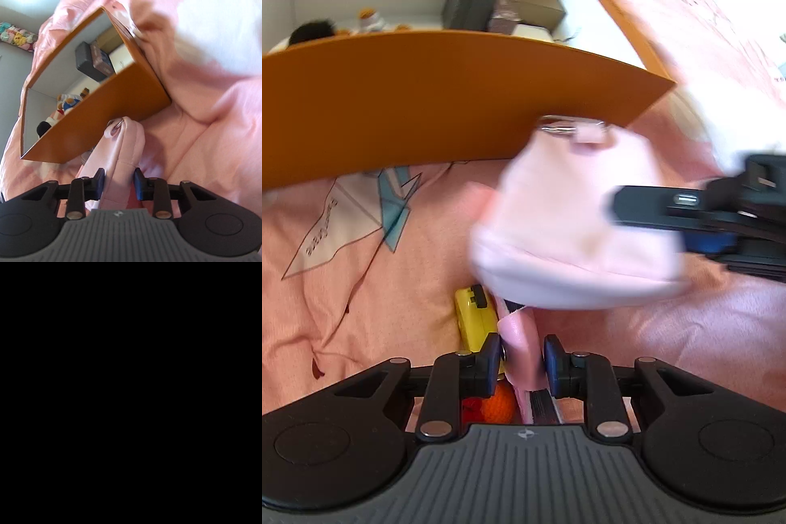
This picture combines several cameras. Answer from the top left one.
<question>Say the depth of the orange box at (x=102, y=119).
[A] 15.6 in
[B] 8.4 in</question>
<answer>B</answer>
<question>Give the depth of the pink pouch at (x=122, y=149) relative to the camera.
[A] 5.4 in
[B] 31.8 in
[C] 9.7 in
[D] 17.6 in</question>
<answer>A</answer>
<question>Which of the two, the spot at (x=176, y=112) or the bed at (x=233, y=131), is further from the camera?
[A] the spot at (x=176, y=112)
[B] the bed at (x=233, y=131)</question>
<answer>A</answer>
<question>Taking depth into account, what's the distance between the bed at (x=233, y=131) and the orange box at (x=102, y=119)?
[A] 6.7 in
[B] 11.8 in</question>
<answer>A</answer>
